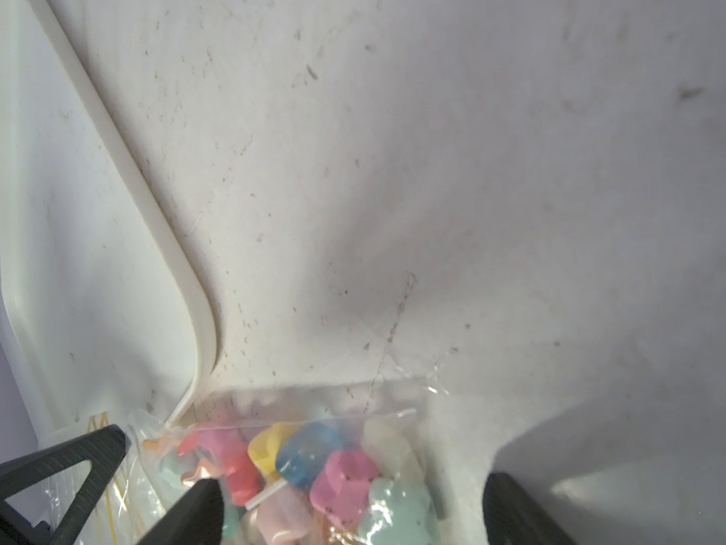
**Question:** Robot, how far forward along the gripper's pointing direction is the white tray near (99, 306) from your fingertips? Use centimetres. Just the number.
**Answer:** 16.1

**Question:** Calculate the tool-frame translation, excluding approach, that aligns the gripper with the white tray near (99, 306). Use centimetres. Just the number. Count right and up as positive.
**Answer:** [-18.2, -3.5]

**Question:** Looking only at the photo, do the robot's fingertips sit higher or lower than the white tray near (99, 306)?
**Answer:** lower

